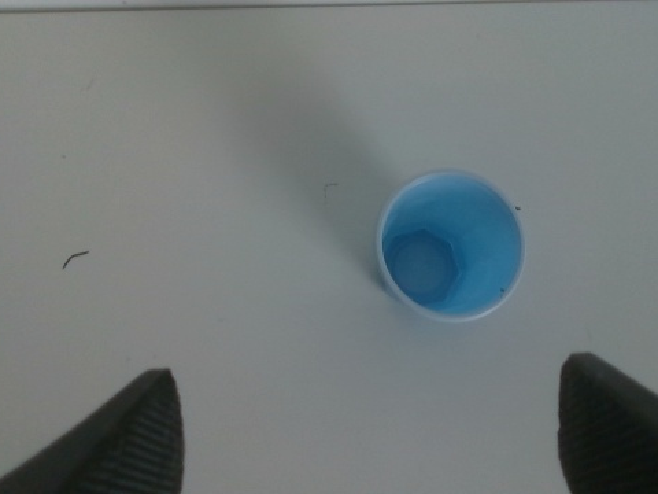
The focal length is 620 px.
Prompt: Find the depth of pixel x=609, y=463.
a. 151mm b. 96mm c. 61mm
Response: b

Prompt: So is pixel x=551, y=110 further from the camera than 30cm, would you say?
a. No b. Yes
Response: b

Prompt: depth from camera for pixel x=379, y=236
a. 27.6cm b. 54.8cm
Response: a

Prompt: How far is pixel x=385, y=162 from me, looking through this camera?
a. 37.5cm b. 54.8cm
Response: a

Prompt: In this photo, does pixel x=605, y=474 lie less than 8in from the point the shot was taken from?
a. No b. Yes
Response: b

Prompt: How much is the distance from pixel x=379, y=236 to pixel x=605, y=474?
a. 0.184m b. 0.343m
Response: a

